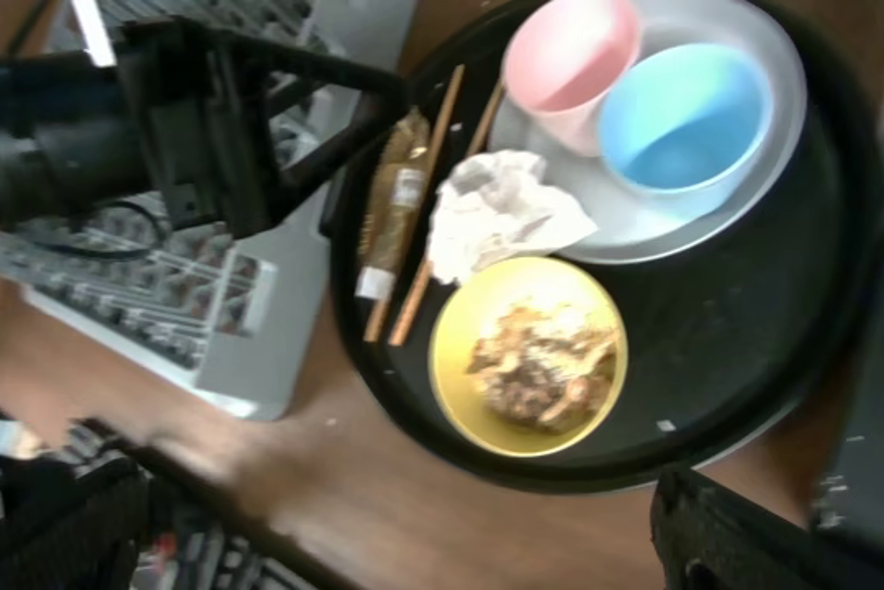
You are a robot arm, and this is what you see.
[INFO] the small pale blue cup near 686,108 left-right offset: 158 millimeters right.
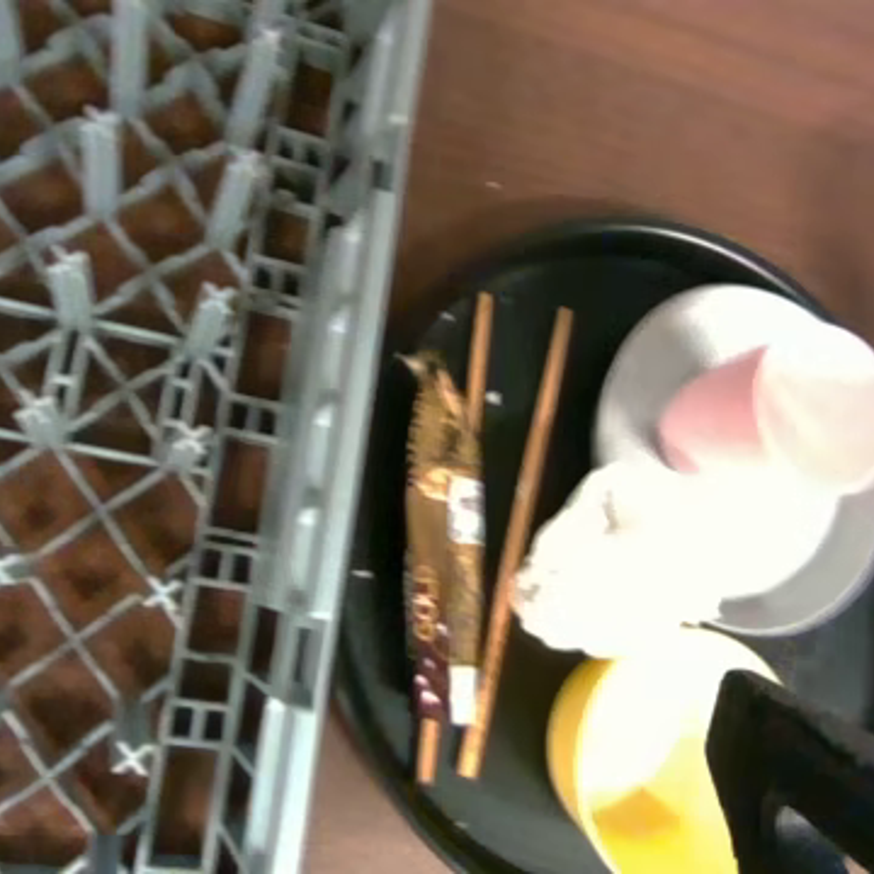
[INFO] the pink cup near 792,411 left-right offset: 204 millimeters right.
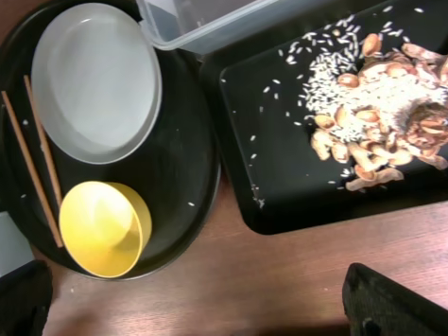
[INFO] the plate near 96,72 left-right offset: 126 millimeters left.
